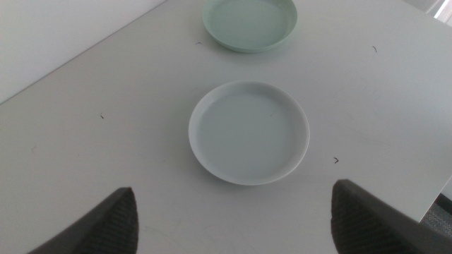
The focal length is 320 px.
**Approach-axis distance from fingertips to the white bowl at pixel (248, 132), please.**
39.2 cm.

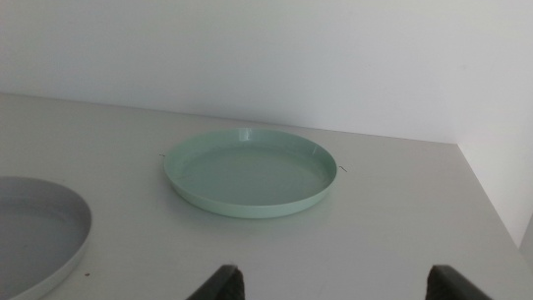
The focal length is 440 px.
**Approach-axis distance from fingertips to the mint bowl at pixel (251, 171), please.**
37.2 cm.

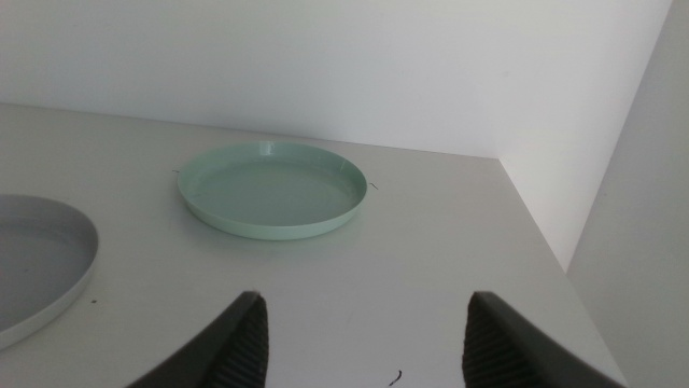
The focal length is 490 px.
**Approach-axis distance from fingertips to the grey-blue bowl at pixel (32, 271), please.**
21.1 cm.

